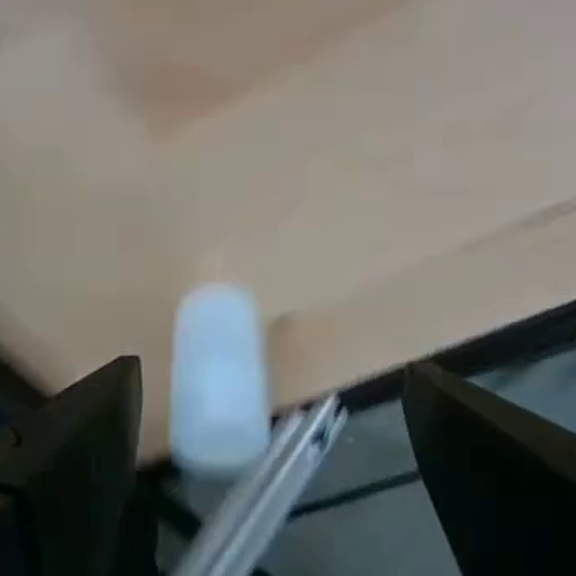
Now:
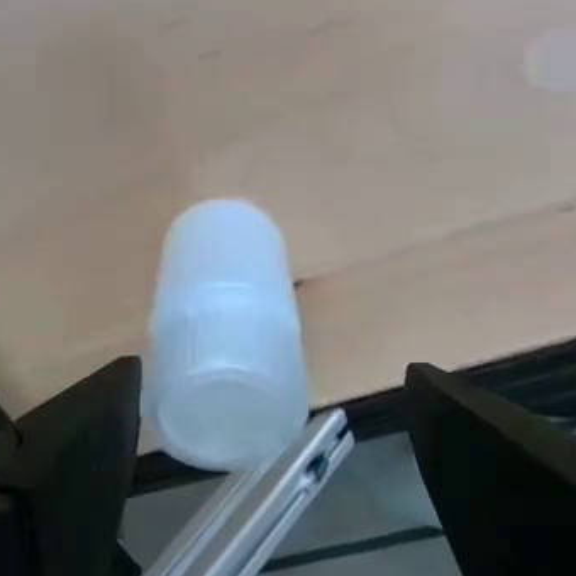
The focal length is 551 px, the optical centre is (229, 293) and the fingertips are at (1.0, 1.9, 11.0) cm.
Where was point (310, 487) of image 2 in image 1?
[317, 454]
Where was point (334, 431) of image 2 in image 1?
[331, 410]
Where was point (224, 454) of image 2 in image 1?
[225, 463]
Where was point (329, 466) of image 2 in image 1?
[330, 438]
